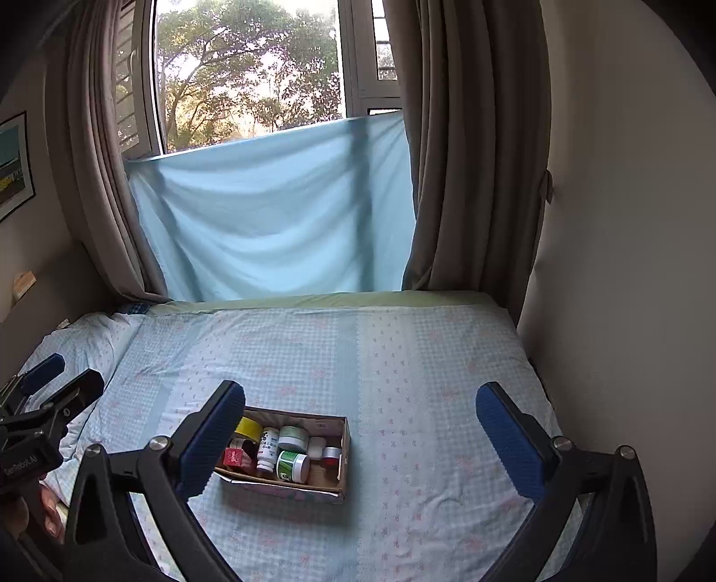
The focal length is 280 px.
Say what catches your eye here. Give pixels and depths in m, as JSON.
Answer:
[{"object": "bed", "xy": [425, 381], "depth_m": 0.695}]

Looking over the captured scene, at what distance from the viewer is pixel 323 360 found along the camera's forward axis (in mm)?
775

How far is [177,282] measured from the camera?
1247 millimetres

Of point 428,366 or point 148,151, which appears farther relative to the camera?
point 148,151

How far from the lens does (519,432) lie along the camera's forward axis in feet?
0.249

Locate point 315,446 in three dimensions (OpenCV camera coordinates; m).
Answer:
(-0.095, 0.316, 0.561)

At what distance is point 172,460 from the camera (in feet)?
0.198

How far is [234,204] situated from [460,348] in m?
1.003

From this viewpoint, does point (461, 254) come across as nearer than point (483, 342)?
No

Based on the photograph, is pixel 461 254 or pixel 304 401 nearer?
pixel 304 401

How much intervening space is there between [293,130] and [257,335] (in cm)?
74.7

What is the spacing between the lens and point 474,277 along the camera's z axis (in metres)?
0.974

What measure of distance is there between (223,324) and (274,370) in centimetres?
31.5

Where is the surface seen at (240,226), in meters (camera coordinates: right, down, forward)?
(-0.499, -0.338, 1.056)

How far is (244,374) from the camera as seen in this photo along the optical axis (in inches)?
29.43

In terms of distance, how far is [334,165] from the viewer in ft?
3.000

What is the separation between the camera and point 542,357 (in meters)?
0.821

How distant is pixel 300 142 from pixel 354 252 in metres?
0.505
